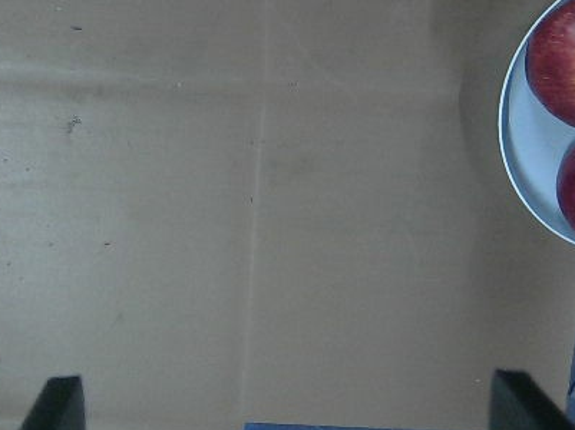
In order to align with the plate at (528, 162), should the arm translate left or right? right
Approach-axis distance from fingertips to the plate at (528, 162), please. ~26.7 cm
